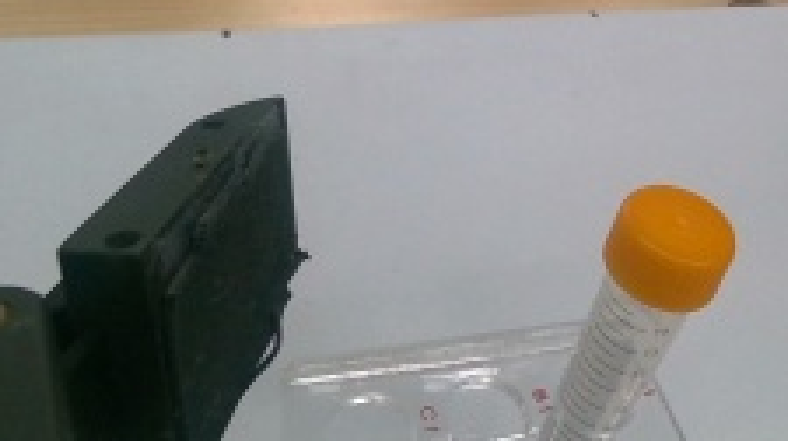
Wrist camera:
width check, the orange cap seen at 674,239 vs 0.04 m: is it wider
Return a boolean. false
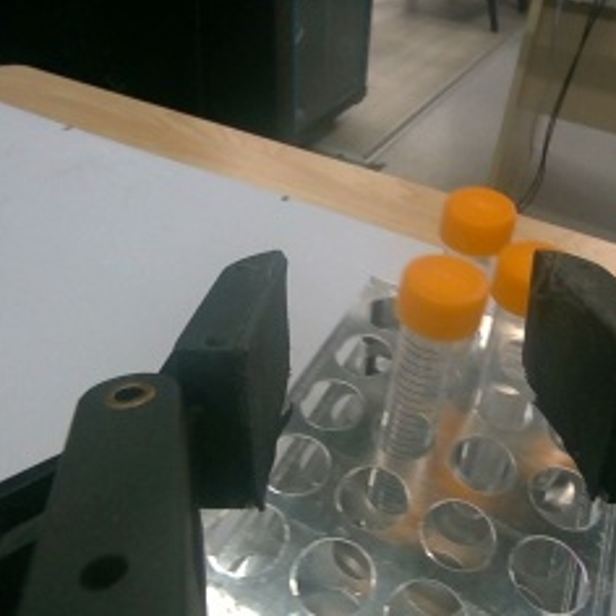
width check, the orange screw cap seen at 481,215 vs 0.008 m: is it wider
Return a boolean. true
